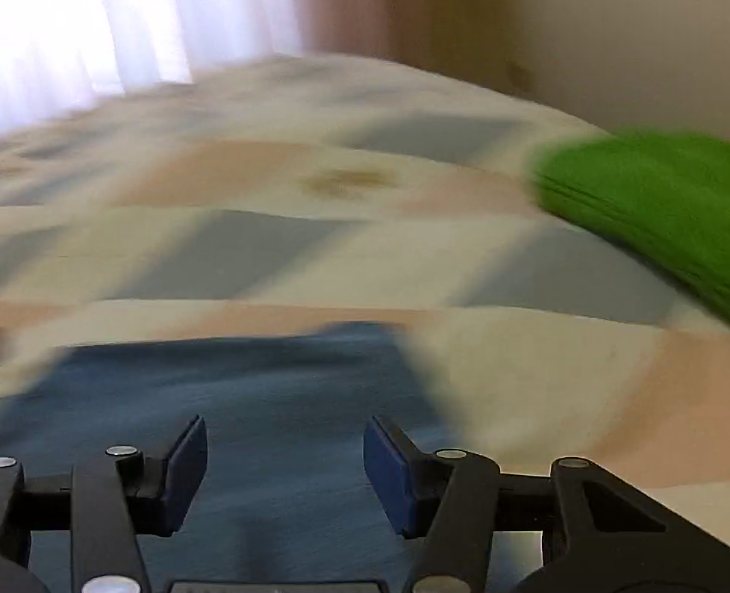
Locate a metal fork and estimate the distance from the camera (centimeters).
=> This photo doesn't show any metal fork.
Point to a folded green knitted garment.
=> <709, 237>
